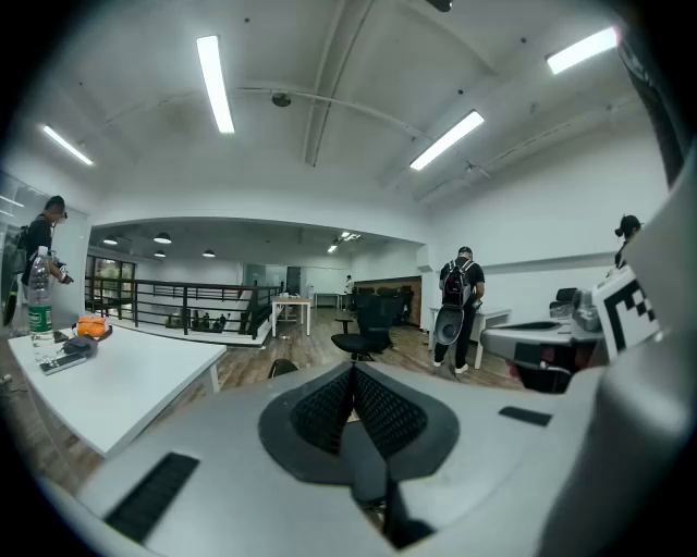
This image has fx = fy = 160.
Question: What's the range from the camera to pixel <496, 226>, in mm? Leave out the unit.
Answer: 2255

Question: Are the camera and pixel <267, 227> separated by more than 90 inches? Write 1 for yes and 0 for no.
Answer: 1

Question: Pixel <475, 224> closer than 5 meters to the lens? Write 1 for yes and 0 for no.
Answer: 1

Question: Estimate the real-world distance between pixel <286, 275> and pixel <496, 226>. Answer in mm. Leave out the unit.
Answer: 5671

